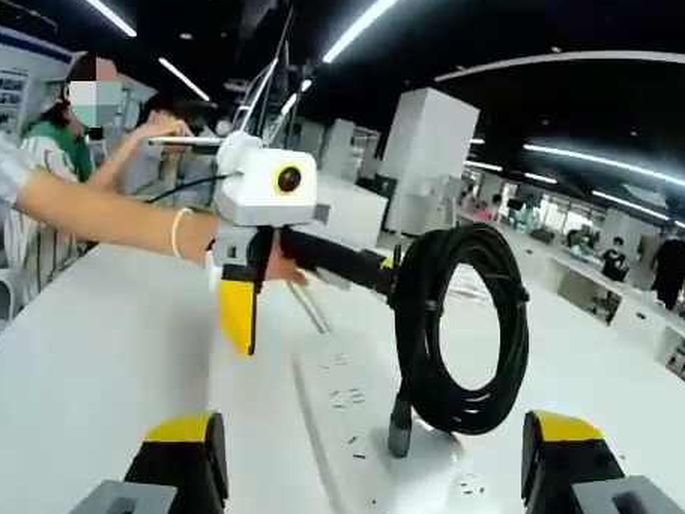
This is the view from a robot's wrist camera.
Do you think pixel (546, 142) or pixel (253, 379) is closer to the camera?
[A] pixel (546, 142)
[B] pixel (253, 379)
[B]
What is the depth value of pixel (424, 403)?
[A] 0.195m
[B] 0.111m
[B]
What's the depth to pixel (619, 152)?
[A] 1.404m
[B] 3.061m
[B]
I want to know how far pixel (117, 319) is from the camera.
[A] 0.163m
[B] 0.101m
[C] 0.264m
[C]
